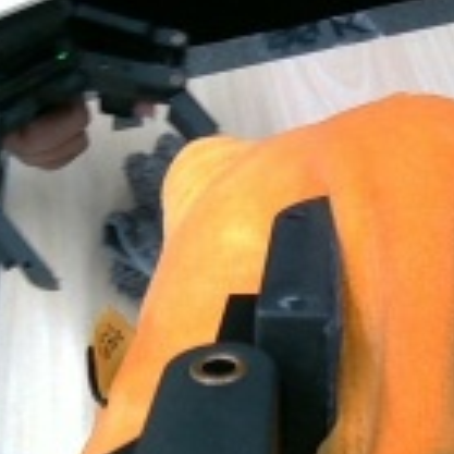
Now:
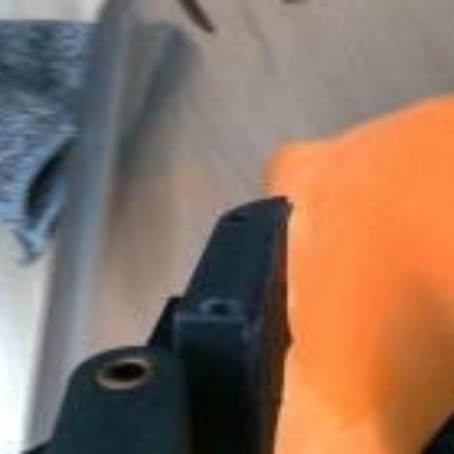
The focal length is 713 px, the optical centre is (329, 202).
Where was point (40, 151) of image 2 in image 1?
hidden
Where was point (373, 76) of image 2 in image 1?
out of view
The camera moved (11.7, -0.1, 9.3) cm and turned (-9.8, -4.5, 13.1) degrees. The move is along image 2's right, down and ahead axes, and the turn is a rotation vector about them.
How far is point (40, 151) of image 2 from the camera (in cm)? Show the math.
In image 1: hidden, so can't triangulate
Depth ≈ 25.1 cm
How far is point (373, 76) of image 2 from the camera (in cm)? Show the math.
In image 1: out of view, so can't triangulate
Depth ≈ 29.4 cm
